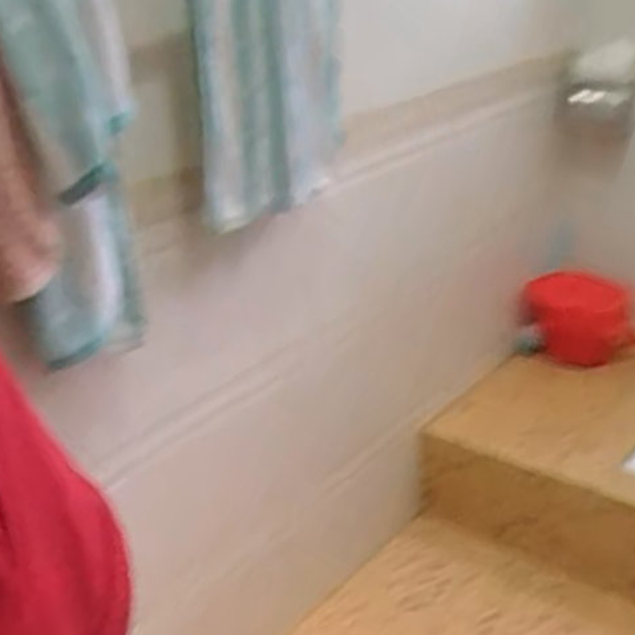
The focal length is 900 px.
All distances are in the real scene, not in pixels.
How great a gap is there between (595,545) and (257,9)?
1361 millimetres

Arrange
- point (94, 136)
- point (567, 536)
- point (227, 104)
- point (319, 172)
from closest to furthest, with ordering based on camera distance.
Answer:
point (94, 136)
point (227, 104)
point (319, 172)
point (567, 536)

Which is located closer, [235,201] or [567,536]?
[235,201]

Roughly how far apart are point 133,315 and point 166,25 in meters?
0.380

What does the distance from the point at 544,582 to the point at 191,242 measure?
1137 mm

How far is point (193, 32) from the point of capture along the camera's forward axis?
117.1 centimetres

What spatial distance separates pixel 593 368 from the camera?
2438 mm

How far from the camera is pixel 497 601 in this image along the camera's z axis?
190.9cm

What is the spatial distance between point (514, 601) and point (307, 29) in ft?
4.108

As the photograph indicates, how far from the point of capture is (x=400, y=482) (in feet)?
6.914

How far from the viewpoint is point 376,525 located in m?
2.046

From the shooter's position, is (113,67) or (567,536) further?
(567,536)

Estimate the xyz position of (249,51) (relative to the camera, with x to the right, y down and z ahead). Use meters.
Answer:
(-0.093, -0.361, 1.217)

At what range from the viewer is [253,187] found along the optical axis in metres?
1.291

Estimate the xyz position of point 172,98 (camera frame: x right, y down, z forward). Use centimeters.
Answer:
(-19.6, -29.5, 121.7)

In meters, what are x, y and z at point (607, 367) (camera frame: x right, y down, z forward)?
(0.815, 0.140, 2.500)

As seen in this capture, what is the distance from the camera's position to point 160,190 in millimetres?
1266

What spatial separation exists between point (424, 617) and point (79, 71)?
54.44 inches

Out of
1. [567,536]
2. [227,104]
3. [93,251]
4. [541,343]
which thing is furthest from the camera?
[541,343]

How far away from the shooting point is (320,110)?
1352 millimetres

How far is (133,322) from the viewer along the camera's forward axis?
45.39 inches

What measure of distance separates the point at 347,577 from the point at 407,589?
132mm

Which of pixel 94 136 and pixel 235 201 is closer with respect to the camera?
pixel 94 136
